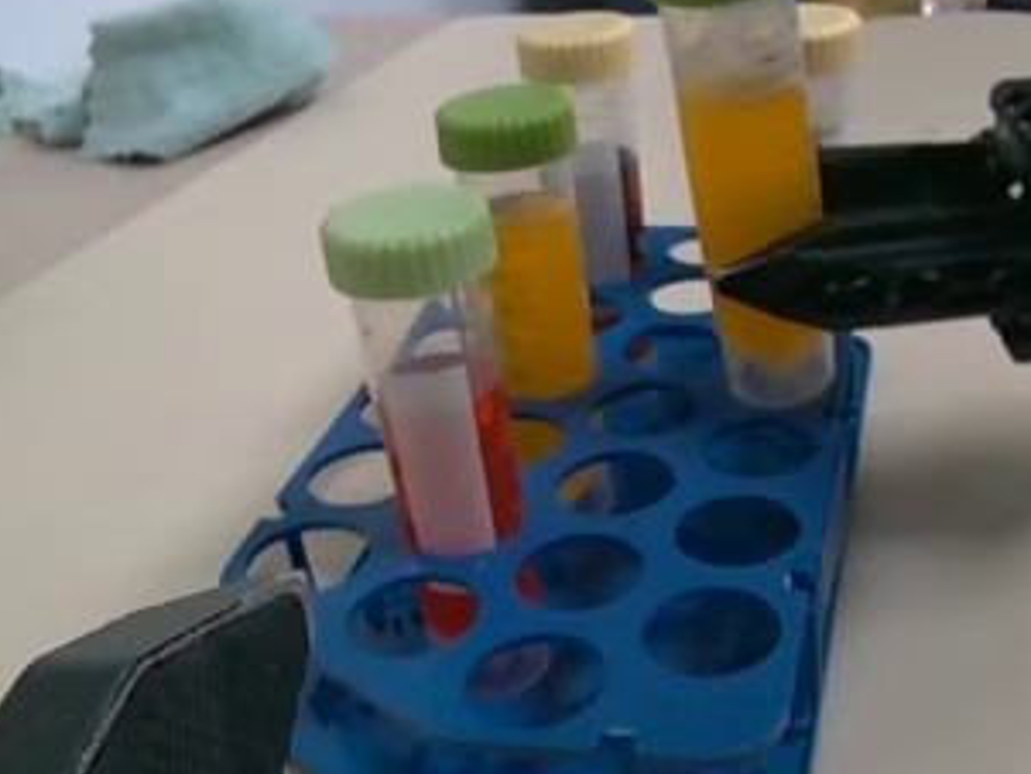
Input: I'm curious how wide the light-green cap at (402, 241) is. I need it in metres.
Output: 0.035
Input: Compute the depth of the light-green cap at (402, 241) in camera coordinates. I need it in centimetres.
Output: 27.2
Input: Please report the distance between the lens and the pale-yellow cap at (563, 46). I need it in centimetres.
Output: 39.3
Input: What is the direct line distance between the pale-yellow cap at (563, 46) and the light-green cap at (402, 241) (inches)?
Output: 5.8
